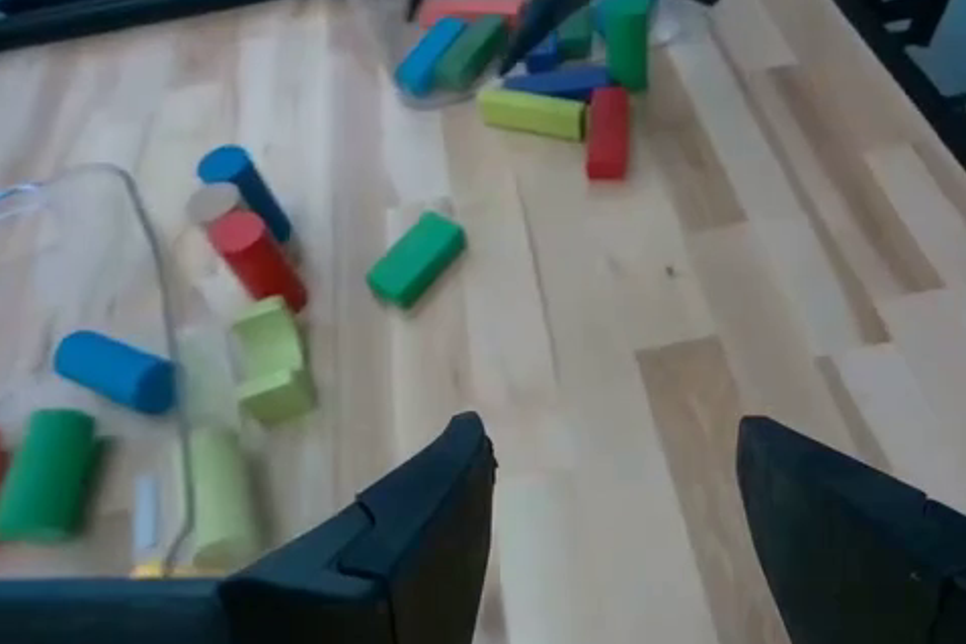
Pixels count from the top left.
Operator: If the camera faces along -z, as in OpenGL, which would have the larger z coordinate, the green cylinder near (x=227, y=539) or the yellow-green bar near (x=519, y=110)?
Robot: the green cylinder
Operator: Judging by the camera image, is 'the gripper is not to the right of the green cylinder near (x=227, y=539)' false or true?
Robot: false
Operator: Seen from the camera, to align the gripper with the green cylinder near (x=227, y=539), should I move the green cylinder near (x=227, y=539) right or left?
Robot: right
Operator: If someone named the wrong side of the yellow-green bar for the blue cylinder near (x=110, y=367) from the camera's view, which side would the error say: right or left?
Robot: right
Operator: To bring the camera into contact with one of the yellow-green bar or the green cylinder near (x=227, y=539), which needs less travel?
Robot: the green cylinder
Operator: Scrolling through this picture from its lower end, which of the yellow-green bar or the blue cylinder near (x=110, y=367) do you come across first?
Robot: the blue cylinder
